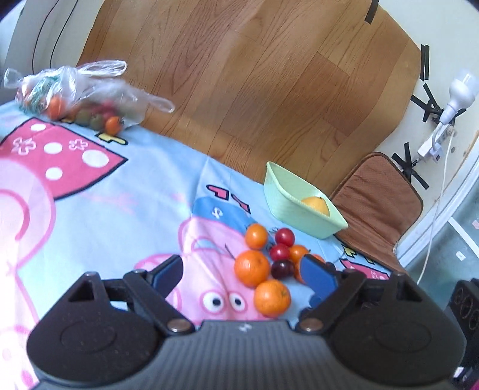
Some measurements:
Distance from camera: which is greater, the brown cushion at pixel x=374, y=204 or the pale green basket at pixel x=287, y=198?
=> The brown cushion.
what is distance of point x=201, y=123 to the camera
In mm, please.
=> 460 mm.
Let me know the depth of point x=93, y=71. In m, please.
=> 0.267 m.
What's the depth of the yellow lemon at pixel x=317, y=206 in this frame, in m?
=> 0.391 m.
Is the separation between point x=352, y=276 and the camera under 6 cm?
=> No.
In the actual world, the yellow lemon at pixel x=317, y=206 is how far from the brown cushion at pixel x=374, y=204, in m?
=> 0.302 m.
